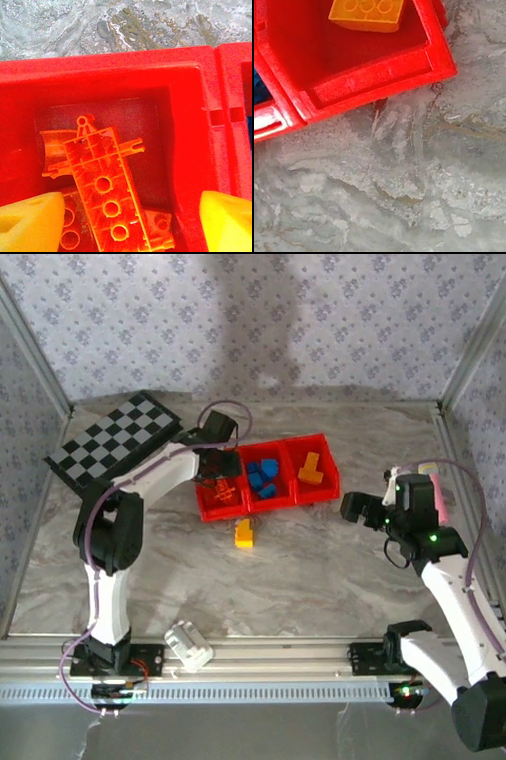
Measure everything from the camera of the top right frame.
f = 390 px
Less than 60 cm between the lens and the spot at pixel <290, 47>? yep
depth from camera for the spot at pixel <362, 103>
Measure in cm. ~28.3 cm
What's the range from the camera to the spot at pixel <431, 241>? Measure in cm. ~26.6 cm
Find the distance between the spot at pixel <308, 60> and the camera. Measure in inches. ~12.1 in
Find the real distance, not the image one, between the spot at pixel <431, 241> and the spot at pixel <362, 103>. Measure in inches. ~4.2 in
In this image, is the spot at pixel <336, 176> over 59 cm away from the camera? nope
